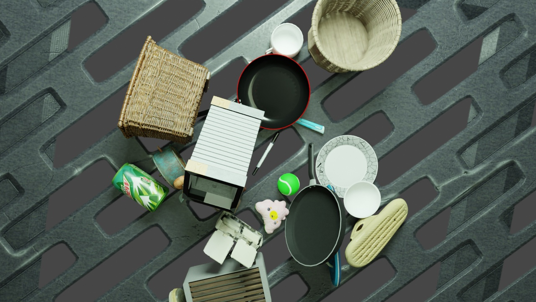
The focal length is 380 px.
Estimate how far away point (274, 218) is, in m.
1.120
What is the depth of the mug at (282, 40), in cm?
110.1
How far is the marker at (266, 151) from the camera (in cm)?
115.0
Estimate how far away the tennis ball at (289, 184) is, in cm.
113.3
